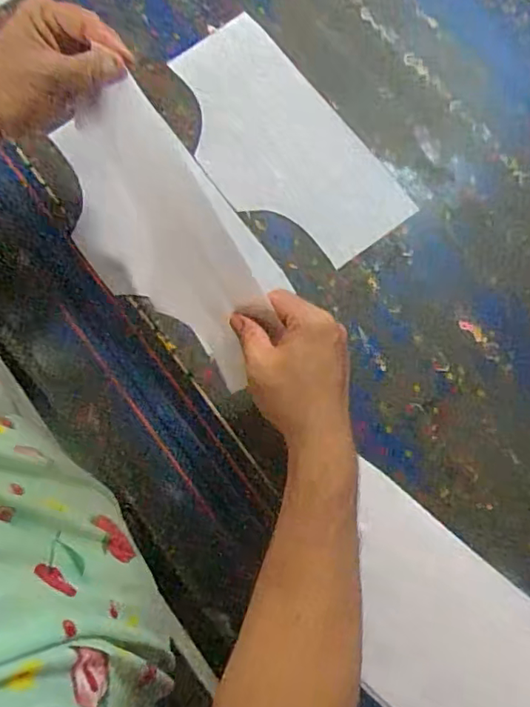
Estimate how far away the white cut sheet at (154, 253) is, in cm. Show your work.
Endpoints: (51, 134), (245, 384)
True size ≈ 29.9 cm
Apparent size = √((245 - 51)² + (384 - 134)²) = 316 px
Focal length ≈ 560 px
Depth = focal length · true size / apparent size = 560 · 29.9 / 316 = 53.0 cm
